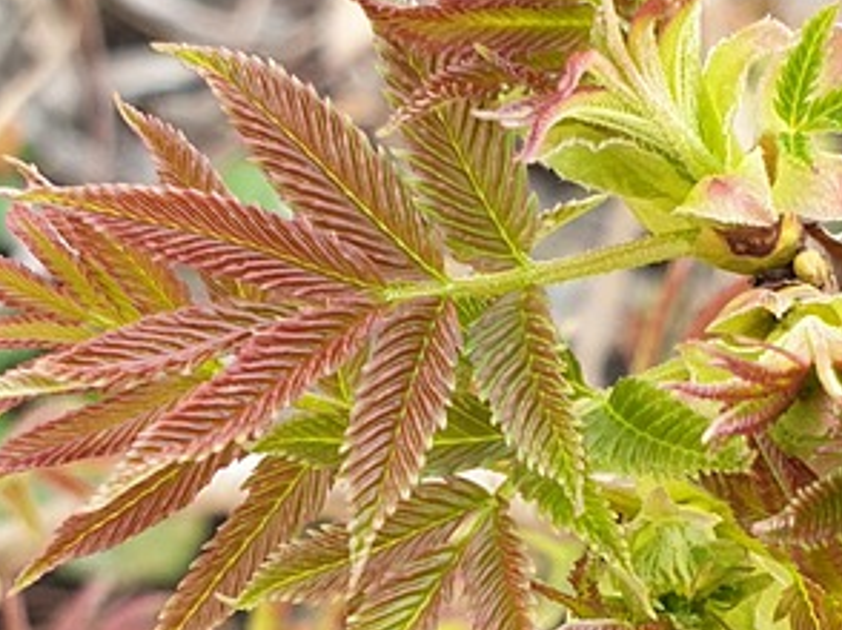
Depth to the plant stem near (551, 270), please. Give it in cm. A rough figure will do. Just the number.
30
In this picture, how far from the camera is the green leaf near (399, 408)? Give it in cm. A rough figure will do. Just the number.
30
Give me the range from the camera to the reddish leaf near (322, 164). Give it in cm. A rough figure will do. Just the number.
31
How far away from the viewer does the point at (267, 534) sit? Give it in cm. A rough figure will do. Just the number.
31
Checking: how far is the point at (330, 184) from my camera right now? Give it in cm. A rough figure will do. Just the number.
31
